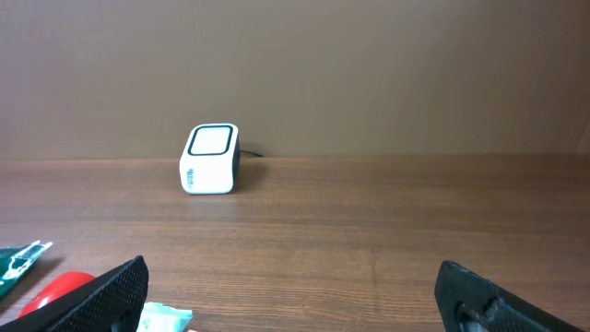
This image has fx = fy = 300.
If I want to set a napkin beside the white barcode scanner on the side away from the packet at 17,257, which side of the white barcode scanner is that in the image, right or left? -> right
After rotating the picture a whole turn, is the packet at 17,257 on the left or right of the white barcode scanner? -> left
